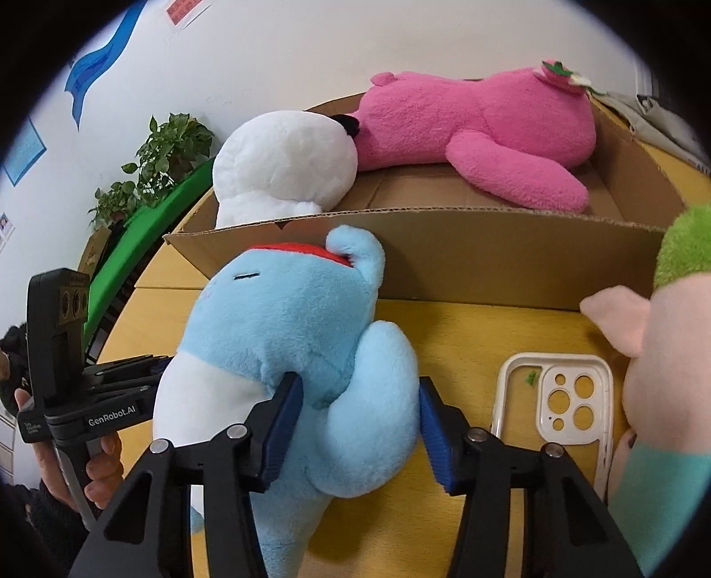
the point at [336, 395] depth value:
11.9cm.
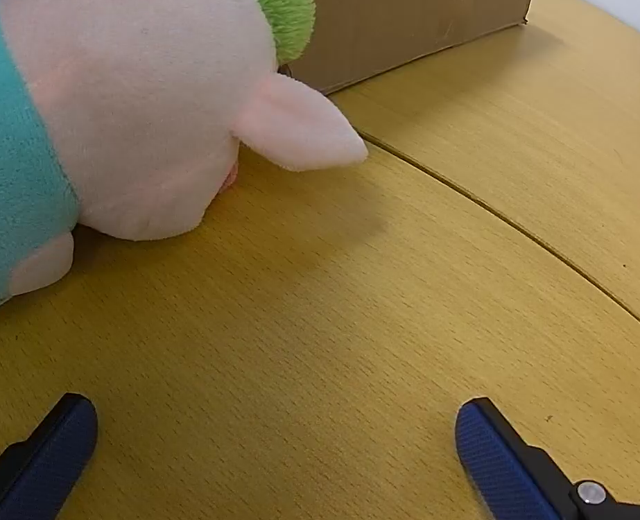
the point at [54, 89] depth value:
8.2cm.
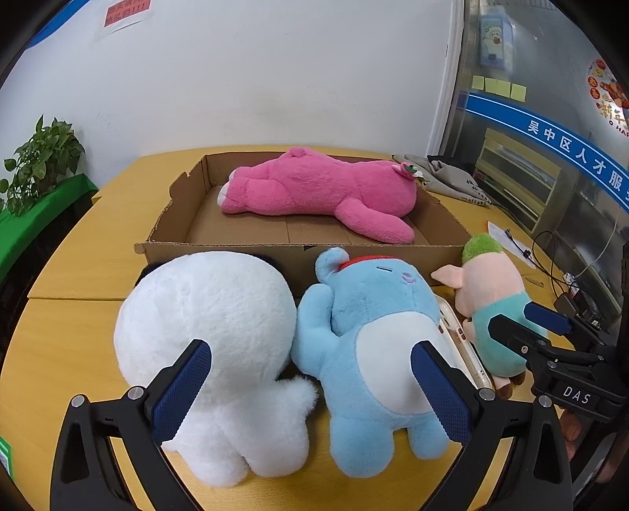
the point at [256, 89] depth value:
70.9cm.
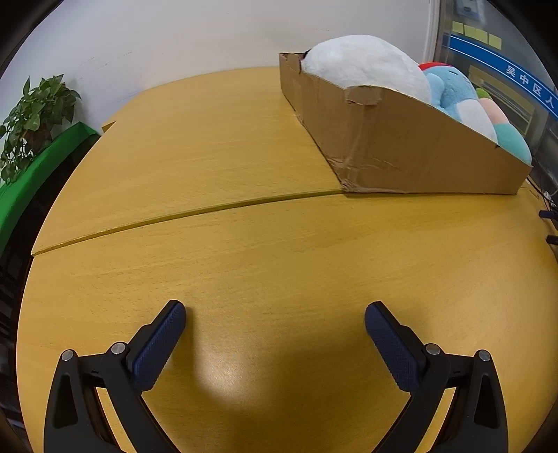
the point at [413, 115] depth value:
11.7cm.
